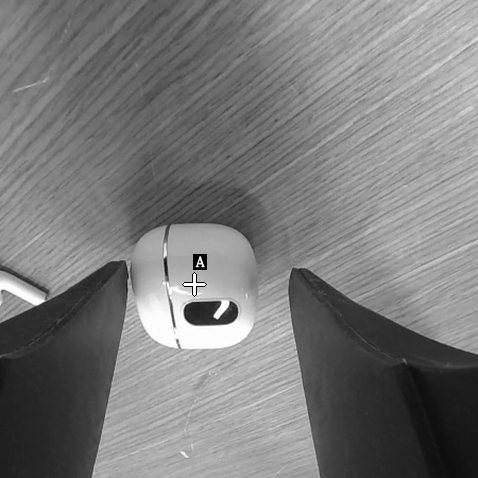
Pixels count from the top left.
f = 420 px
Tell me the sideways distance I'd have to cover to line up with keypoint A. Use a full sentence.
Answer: The lateral offset of keypoint A from the gripper fingertips is 3 mm left.
